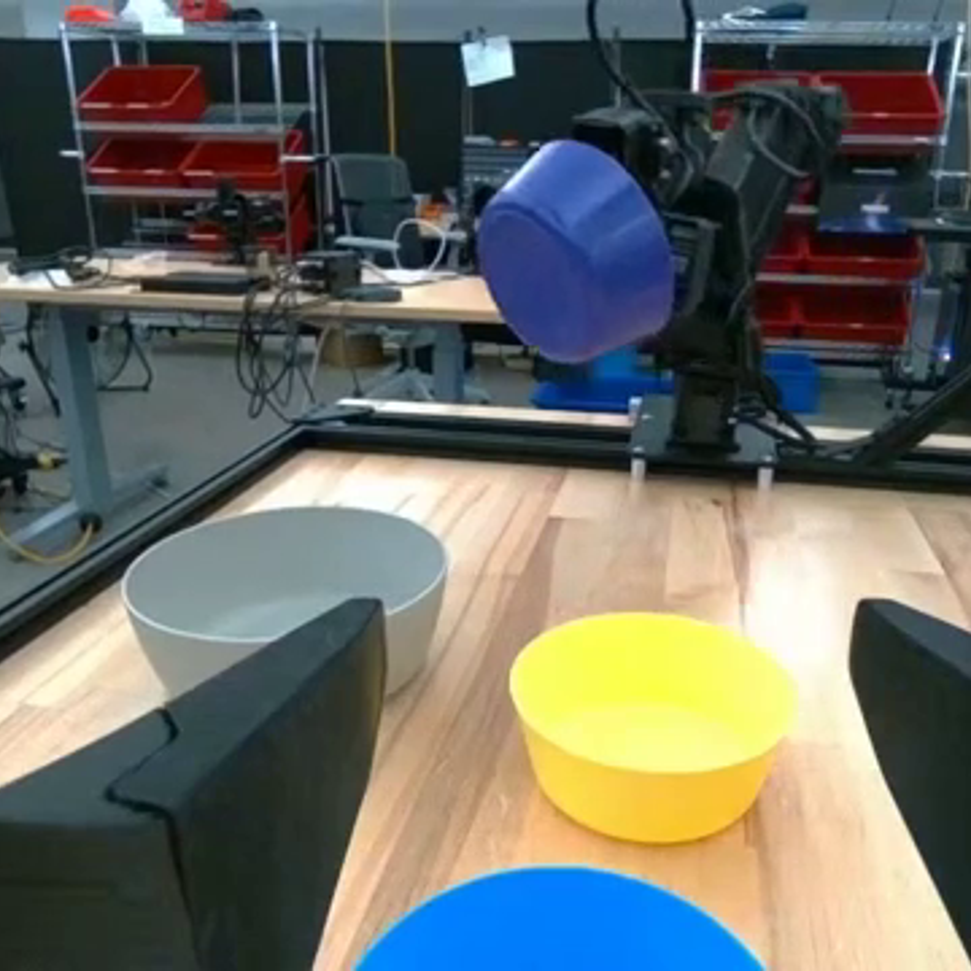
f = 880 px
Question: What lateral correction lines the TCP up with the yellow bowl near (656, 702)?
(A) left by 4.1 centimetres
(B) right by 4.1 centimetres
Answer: (B) right by 4.1 centimetres

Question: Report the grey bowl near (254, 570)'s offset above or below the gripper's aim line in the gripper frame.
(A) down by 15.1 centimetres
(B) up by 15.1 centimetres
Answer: (A) down by 15.1 centimetres

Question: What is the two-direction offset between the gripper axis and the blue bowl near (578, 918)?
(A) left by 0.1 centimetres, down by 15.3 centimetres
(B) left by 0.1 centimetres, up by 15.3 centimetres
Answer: (A) left by 0.1 centimetres, down by 15.3 centimetres

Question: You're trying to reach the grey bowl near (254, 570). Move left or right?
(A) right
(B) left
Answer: (B) left

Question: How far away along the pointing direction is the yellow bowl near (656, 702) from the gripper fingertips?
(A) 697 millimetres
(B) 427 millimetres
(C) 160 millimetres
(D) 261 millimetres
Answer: (D) 261 millimetres

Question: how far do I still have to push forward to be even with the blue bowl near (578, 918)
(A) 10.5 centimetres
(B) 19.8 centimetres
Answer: (A) 10.5 centimetres

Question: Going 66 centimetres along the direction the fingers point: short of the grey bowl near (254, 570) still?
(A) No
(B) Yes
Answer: (A) No

